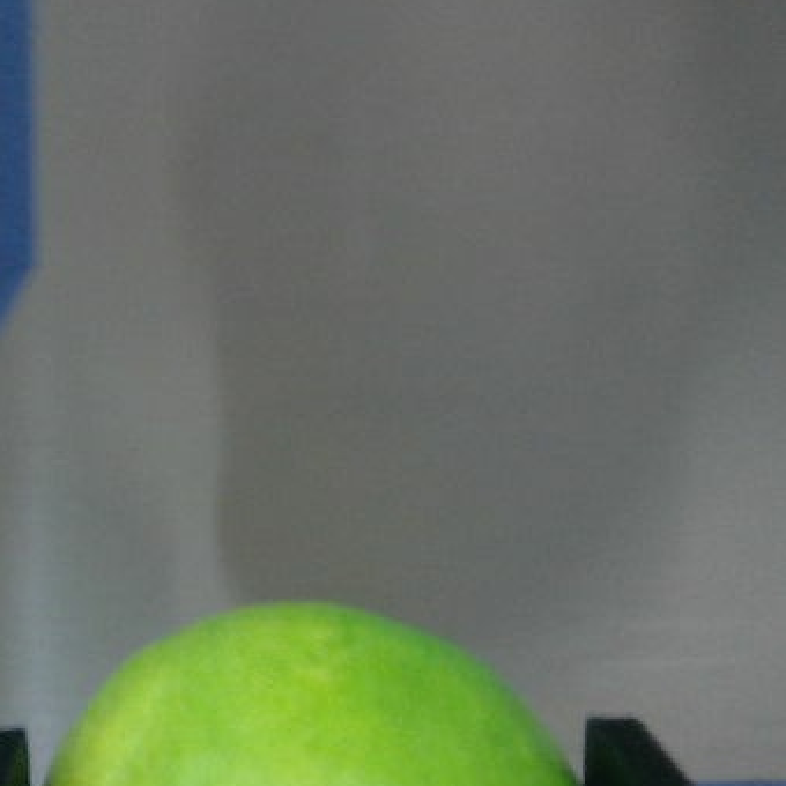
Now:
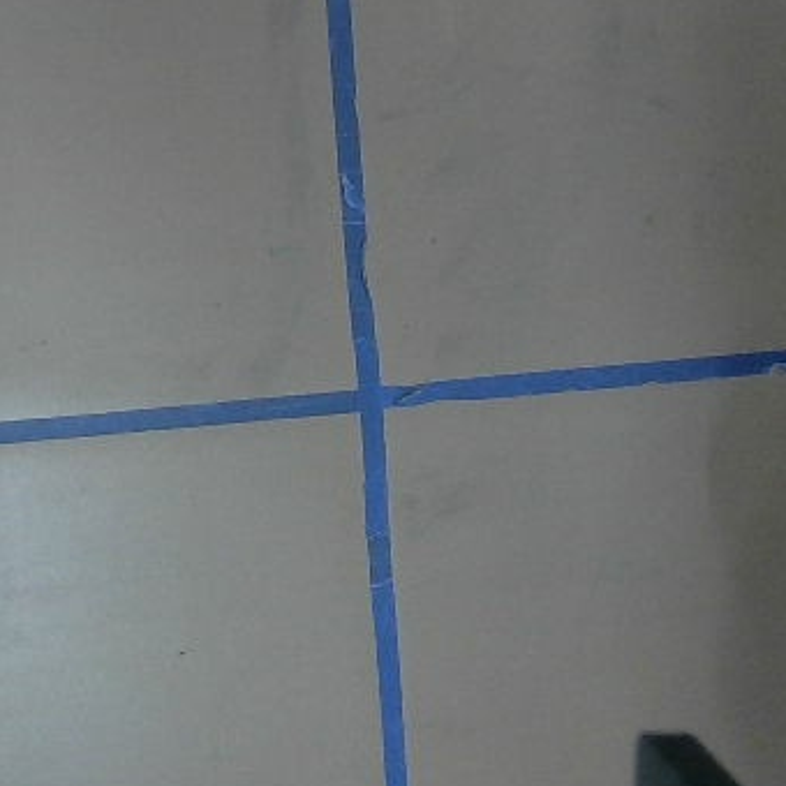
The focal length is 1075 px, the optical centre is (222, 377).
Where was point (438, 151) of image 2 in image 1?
out of view
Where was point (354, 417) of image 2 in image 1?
out of view
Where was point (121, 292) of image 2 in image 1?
[705, 552]
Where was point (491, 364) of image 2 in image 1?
out of view
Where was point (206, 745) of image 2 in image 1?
out of view
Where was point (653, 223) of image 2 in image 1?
out of view
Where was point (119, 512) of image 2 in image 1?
out of view
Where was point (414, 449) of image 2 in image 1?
out of view
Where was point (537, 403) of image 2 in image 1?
out of view
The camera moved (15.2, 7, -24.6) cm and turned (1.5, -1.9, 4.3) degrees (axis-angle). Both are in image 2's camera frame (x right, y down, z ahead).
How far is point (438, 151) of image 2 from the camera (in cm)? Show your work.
In image 1: out of view, so can't triangulate
Depth by eye ≈ 45.1 cm
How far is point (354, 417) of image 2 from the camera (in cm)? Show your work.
In image 1: out of view, so can't triangulate
Depth by eye ≈ 47.0 cm
